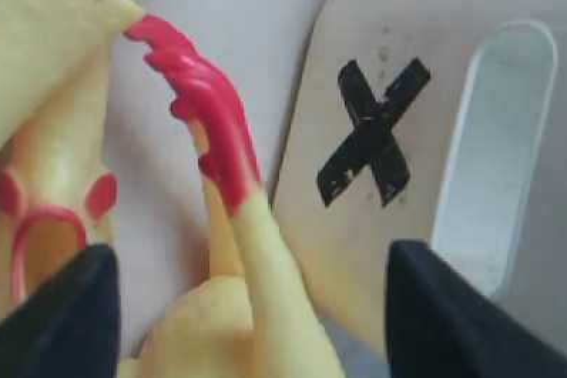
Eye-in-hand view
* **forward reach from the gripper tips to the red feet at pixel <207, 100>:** 6.3 cm.
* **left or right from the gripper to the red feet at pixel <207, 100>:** Left.
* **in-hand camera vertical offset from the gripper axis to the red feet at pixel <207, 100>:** Up 1.2 cm.
